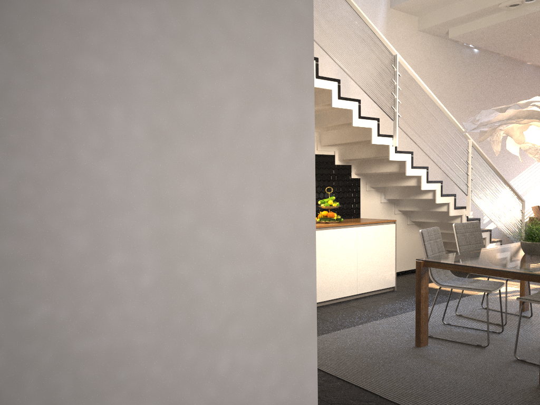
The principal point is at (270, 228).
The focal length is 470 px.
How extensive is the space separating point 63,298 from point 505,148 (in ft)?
30.7

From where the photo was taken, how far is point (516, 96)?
8523mm

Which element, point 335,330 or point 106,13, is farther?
point 335,330

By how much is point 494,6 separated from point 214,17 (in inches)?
268

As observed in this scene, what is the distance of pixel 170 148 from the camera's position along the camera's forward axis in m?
0.32

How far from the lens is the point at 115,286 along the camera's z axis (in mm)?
304

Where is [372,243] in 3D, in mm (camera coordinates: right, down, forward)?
(1218, 180, 5545)

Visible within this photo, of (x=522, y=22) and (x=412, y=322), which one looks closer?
(x=412, y=322)

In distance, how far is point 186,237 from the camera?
332 millimetres

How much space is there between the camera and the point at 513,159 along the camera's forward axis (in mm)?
8604

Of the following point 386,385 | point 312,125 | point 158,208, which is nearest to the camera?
point 158,208

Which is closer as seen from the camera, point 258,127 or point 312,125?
point 258,127

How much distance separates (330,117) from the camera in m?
5.18

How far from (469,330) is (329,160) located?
105 inches

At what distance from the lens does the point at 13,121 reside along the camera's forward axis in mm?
264

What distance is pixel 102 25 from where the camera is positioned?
290 millimetres

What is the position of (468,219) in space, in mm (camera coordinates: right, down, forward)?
(2635, -121, 6196)

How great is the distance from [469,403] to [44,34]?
3.03 metres

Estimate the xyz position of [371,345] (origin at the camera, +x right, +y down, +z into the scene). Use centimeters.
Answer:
(83, 95, 381)

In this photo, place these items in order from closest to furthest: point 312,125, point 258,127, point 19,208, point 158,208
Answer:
point 19,208
point 158,208
point 258,127
point 312,125

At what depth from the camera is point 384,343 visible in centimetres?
384

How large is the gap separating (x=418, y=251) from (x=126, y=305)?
717 centimetres

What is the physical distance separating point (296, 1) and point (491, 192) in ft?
22.2
